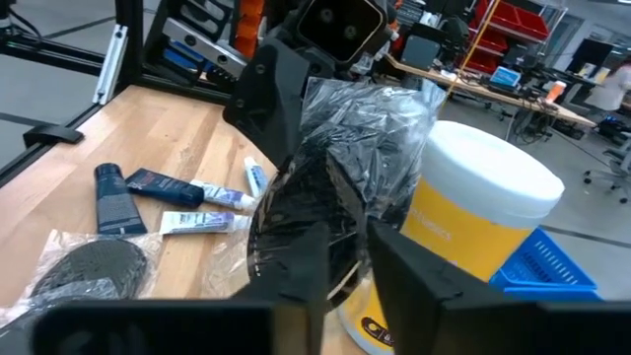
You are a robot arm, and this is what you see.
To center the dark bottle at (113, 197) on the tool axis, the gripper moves 238 millimeters to the left and 89 millimeters down.
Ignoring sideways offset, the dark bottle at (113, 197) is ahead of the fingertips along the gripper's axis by 228 millimeters.
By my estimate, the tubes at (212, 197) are 408 millimeters from the camera.
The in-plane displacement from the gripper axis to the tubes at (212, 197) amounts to 145 millimeters to the left and 110 millimeters down.
